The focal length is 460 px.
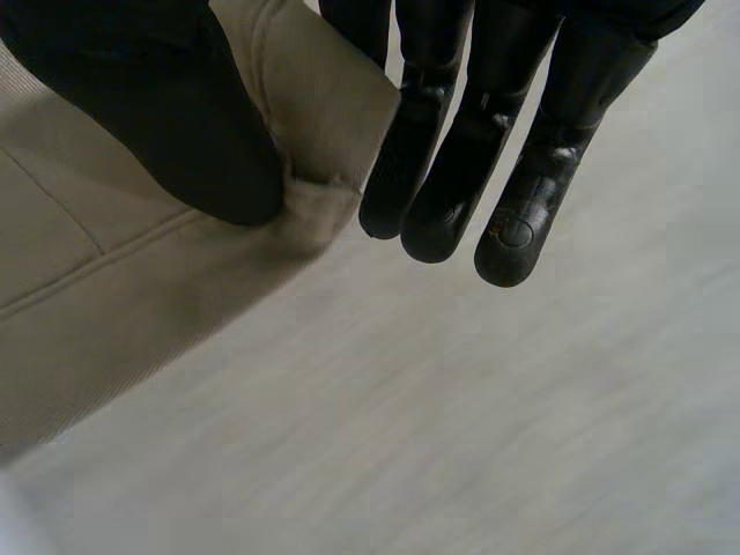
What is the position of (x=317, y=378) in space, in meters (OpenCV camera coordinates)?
(-0.055, 0.119, 0.517)

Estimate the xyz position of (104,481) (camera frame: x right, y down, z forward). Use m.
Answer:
(-0.282, 0.225, 0.488)

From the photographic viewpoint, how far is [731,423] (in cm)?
53.3

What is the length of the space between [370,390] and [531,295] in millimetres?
218

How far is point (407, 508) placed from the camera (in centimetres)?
50.6

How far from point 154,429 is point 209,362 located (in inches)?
3.74

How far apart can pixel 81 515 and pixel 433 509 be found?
35.8 cm

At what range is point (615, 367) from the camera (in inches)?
20.97

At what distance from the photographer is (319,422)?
0.512 meters

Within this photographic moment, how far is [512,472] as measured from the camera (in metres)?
0.514

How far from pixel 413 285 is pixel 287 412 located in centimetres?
20.3

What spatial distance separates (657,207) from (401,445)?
0.426 meters

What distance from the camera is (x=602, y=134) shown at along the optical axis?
567 mm

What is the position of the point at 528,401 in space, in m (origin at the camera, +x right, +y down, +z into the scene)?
(0.188, 0.148, 0.523)

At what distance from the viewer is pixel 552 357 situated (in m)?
0.529

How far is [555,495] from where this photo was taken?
513mm

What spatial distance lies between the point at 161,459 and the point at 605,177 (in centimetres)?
61.9

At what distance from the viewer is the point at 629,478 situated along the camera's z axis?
519mm
